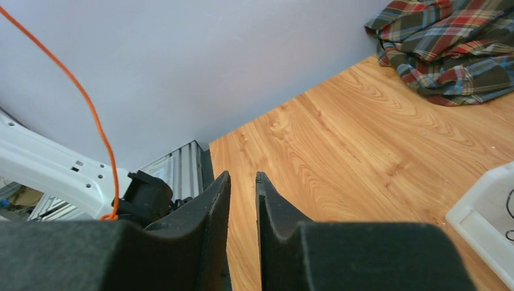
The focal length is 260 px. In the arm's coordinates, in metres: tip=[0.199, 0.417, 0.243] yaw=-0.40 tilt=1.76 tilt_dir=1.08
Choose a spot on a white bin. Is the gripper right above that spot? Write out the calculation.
White bin: pixel (480, 215)
Spot straight below the gripper: below the picture
Gap right in the picture ≈ 0.166 m
Gap up in the picture ≈ 0.049 m
Picture right, in the arm's axes = (cos(yaw), sin(yaw)) = (cos(-0.40), sin(-0.40)) = (0.921, -0.389)
Picture up, in the arm's axes = (-sin(yaw), cos(yaw)) = (0.389, 0.921)
Move = gap right × picture right + gap up × picture up = 0.166 × (0.921, -0.389) + 0.049 × (0.389, 0.921) = (0.172, -0.019) m
Goal = tip + move = (0.199, 0.417) + (0.172, -0.019) = (0.371, 0.398) m
Length of the move = √(0.172² + (-0.019)²) = 0.173 m
Lined up (within 0.02 m)? 0.173 ≥ 0.02, so no
